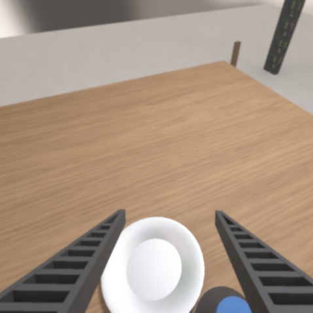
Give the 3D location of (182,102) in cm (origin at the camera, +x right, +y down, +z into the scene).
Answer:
(8.2, -17.1, 60.9)

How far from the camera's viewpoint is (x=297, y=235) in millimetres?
305

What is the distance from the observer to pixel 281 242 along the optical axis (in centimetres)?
30.1

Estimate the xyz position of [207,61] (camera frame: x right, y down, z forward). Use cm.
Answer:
(64.0, -117.8, 238.5)

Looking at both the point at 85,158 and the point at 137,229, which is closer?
the point at 137,229

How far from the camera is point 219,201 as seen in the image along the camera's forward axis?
361 millimetres

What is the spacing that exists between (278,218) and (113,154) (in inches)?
14.36

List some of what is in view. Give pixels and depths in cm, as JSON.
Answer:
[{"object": "plate", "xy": [153, 269], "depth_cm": 29.1}]

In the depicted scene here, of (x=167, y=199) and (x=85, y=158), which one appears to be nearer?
(x=167, y=199)

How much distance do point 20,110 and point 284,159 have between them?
0.75m

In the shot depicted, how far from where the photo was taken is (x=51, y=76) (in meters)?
2.35

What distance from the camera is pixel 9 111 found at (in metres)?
0.64

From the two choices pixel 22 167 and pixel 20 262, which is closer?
pixel 20 262

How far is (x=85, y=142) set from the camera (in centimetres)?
50.8

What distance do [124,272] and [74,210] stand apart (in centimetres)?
15.2

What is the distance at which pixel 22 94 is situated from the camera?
2.08 meters

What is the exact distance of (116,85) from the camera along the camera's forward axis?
0.71 m

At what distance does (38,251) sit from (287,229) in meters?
0.41
